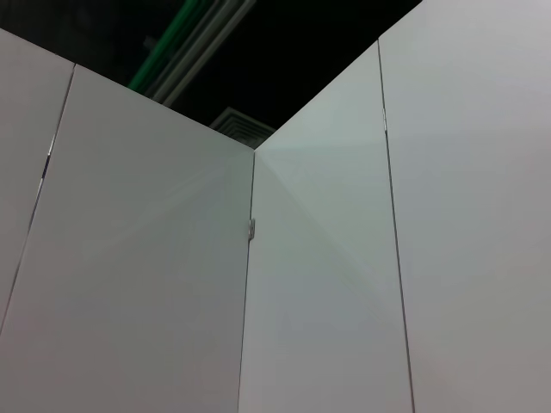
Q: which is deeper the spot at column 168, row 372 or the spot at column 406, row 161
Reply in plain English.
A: The spot at column 168, row 372 is deeper.
